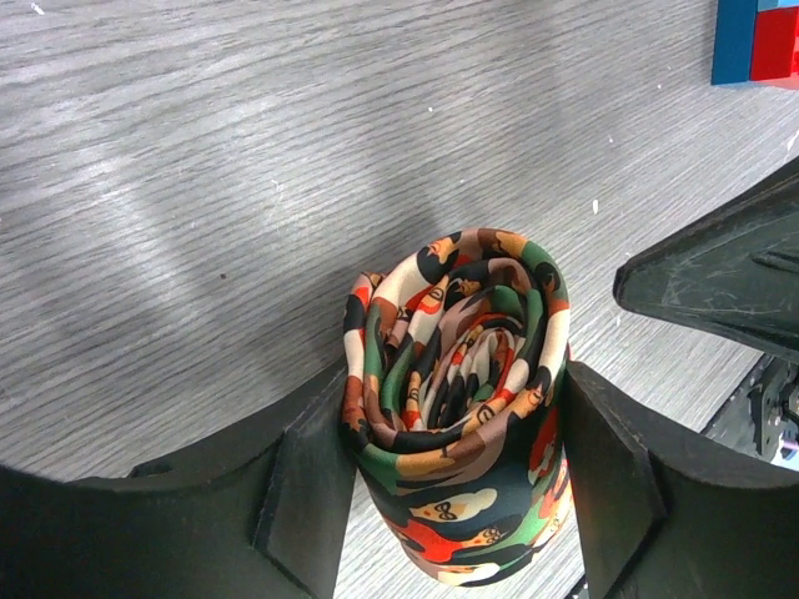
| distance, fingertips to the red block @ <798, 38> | 0.242 m |
